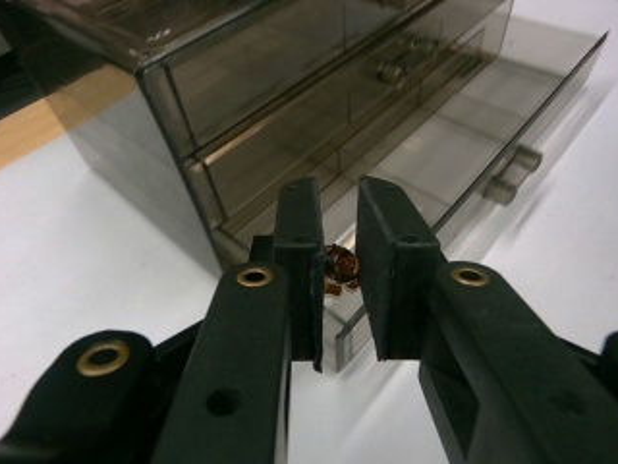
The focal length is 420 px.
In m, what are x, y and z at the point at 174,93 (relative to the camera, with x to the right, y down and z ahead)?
(-0.037, -0.038, 0.116)

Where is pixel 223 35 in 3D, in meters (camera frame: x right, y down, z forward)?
(-0.024, -0.056, 0.119)

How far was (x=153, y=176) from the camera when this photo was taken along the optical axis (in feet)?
0.501

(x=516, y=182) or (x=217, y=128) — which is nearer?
(x=217, y=128)

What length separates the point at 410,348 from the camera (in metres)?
0.070

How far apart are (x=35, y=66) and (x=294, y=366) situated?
0.166m

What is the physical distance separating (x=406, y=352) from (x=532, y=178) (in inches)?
6.84

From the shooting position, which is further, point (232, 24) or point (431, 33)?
point (431, 33)

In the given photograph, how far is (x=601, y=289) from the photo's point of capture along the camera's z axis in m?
0.167

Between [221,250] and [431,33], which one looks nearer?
[221,250]

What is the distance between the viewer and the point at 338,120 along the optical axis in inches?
7.12

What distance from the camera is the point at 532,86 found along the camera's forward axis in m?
0.253

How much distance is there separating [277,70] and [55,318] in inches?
5.67

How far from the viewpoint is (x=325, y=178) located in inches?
7.78

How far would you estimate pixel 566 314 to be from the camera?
0.532ft

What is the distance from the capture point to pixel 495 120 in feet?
0.773

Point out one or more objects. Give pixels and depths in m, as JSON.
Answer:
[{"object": "open drawer", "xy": [479, 136], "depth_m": 0.229}]

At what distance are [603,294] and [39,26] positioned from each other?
0.229 metres
